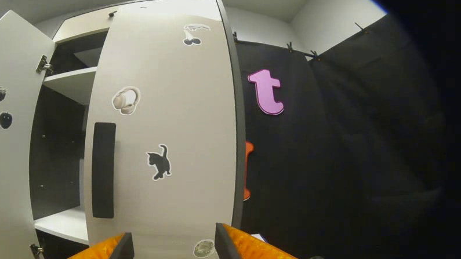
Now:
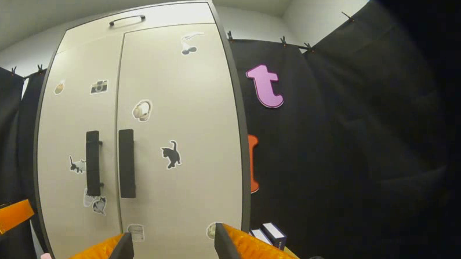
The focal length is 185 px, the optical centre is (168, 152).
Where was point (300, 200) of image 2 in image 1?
[292, 212]
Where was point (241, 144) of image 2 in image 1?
[237, 147]
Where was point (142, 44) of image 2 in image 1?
[140, 33]
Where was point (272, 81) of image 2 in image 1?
[274, 87]
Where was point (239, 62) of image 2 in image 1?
[242, 64]
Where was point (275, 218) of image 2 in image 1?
[264, 231]
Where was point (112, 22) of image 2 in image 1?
[112, 13]
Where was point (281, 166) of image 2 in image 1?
[275, 176]
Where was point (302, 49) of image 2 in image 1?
[308, 57]
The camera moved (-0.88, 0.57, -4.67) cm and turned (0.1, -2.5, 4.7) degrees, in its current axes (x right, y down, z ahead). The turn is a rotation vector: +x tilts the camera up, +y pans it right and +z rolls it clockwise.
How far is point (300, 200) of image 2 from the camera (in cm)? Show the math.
Same point in image 1: (292, 212)
Lens distortion: too large to triangulate
Estimated depth ≈ 72.5 cm
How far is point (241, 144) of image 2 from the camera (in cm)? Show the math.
Same point in image 1: (237, 147)
Lens distortion: small
Without the rotation = (237, 147) rotated by (-0.1, 2.5, -4.7) degrees = (246, 141)
Disparity in x = 246 - 241 = 5 px, too small to triangulate
Estimated depth ≈ 33.8 cm
